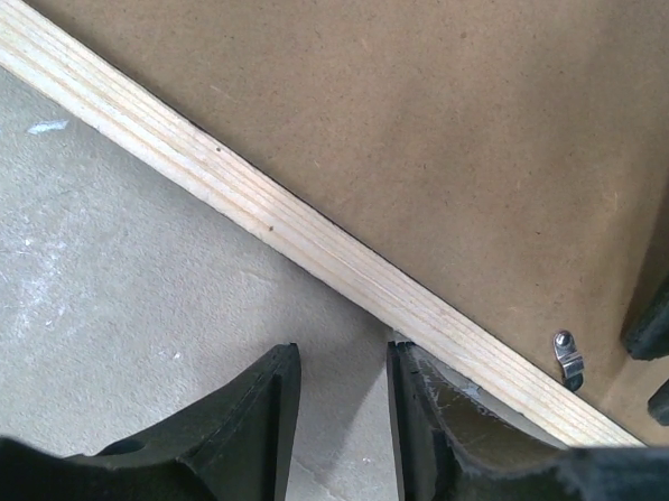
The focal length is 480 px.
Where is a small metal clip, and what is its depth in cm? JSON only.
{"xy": [564, 341], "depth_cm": 16.4}
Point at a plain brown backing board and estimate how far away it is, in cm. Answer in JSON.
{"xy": [501, 131], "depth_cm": 14.8}
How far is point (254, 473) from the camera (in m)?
0.089
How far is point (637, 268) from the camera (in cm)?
16.4
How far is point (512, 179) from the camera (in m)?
0.151
